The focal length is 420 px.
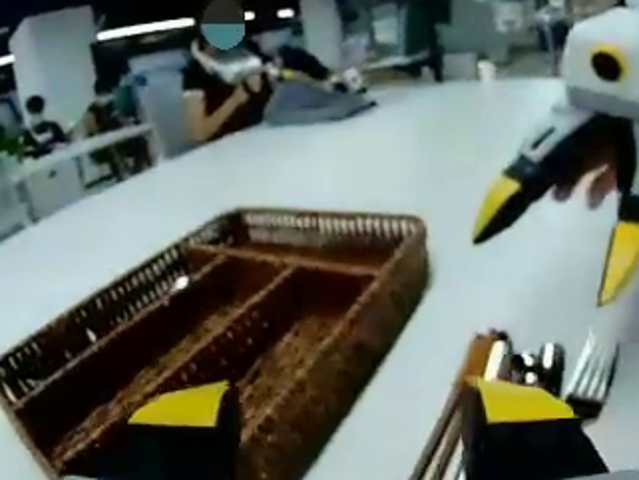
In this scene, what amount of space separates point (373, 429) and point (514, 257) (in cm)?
22.1

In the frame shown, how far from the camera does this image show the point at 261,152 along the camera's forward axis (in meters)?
0.999

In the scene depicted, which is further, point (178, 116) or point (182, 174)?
point (178, 116)

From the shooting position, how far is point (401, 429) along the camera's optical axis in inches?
9.00

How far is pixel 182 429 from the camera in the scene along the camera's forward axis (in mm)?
84

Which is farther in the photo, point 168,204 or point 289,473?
point 168,204

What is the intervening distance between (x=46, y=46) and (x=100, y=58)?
55.9 cm

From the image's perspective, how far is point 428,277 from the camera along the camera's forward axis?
37.1 centimetres

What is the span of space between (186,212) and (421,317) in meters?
0.490

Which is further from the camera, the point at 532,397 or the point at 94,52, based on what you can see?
the point at 94,52

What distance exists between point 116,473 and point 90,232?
743 millimetres

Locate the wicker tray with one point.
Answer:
(227, 315)

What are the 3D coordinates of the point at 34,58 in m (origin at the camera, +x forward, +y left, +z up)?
(2.857, 2.548, 1.538)

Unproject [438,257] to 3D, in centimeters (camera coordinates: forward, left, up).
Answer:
(40.0, -11.6, -1.8)

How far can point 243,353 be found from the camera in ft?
0.969

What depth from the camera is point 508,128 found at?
79.8 centimetres

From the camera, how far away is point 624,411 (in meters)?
0.186

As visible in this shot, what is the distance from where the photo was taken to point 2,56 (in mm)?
2978
